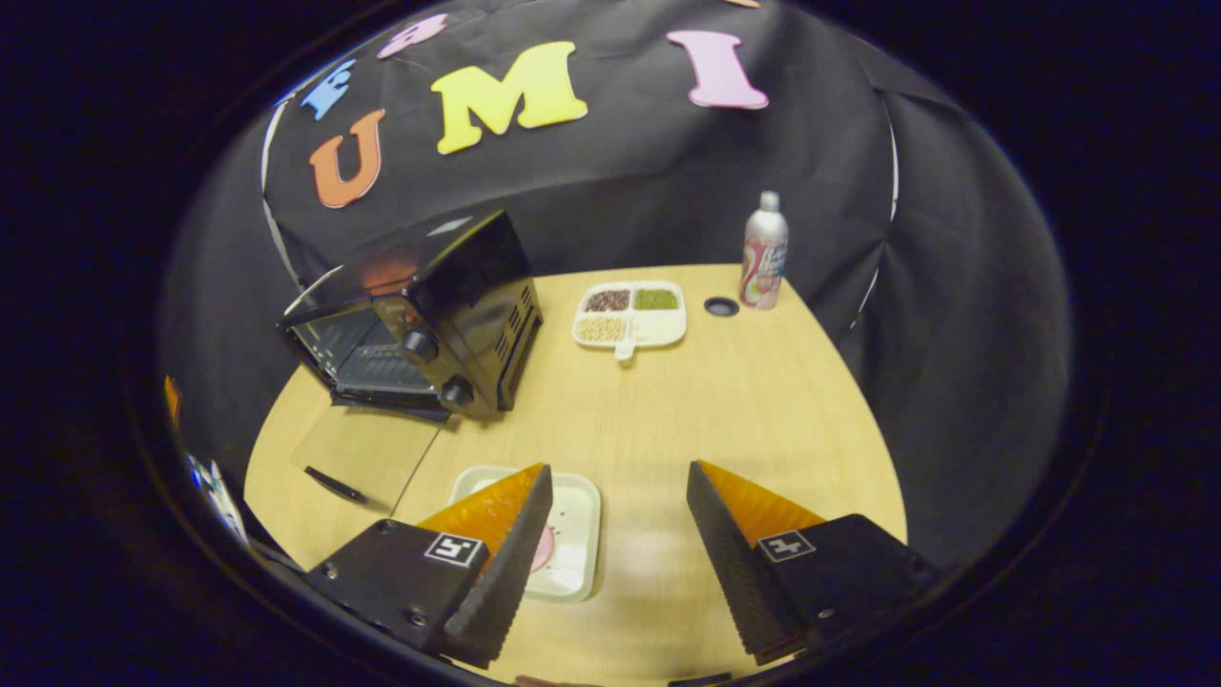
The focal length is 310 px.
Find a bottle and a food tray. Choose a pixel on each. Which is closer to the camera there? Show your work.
Bottle: pixel (765, 249), depth ≈ 35.0 cm
Food tray: pixel (651, 327), depth ≈ 40.9 cm
Comparison: 35.0 < 40.9
Closer: bottle
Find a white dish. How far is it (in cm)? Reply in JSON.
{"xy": [574, 545], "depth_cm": 21.3}
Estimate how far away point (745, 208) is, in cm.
54.4
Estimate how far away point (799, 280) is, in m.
0.640
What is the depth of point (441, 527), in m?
0.076
